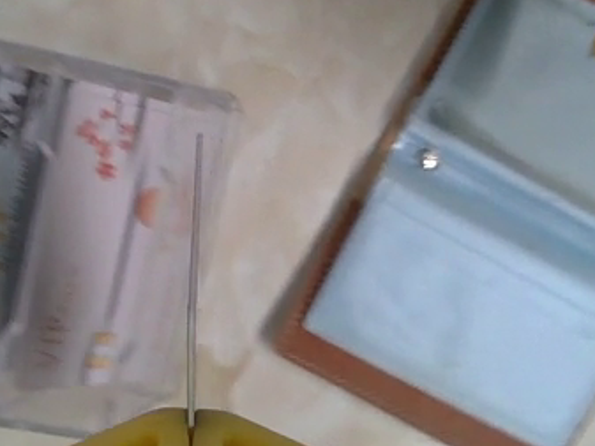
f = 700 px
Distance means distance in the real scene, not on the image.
direct distance the spot at pixel (276, 425)–the spot at pixel (299, 432) = 0.8 cm
3D distance between the spot at pixel (71, 117) and the spot at pixel (518, 6) = 14.8 cm
depth of the spot at pixel (276, 425) = 24.5 cm
